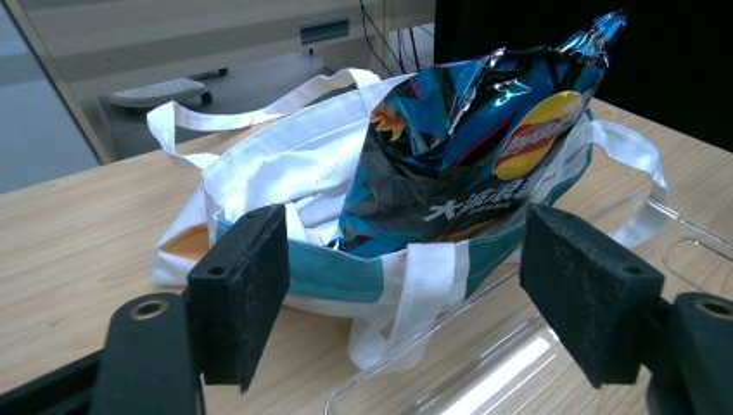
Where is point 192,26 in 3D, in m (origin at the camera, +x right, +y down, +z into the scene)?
(-0.579, -0.601, 1.237)

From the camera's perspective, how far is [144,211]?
0.368m

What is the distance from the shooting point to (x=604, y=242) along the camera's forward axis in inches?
3.11

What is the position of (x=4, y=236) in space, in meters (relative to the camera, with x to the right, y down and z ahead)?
(-0.337, 0.026, 0.347)

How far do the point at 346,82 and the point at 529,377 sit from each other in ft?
1.084

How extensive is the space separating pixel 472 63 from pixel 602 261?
0.114 m

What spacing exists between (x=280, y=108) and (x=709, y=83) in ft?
3.958

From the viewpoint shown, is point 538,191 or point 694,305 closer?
point 694,305

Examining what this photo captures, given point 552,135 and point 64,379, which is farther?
point 552,135

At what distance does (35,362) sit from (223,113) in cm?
166.1

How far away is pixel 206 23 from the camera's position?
1252 millimetres

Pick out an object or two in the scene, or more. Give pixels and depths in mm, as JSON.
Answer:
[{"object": "blue-and-black chip bag", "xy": [467, 147], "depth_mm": 179}]

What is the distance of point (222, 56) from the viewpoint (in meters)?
1.335

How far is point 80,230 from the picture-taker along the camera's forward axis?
350 millimetres

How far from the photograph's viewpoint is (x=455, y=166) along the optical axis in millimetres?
184

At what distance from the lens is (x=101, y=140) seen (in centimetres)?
130.1

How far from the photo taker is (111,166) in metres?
0.426

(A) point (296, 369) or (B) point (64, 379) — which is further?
(A) point (296, 369)
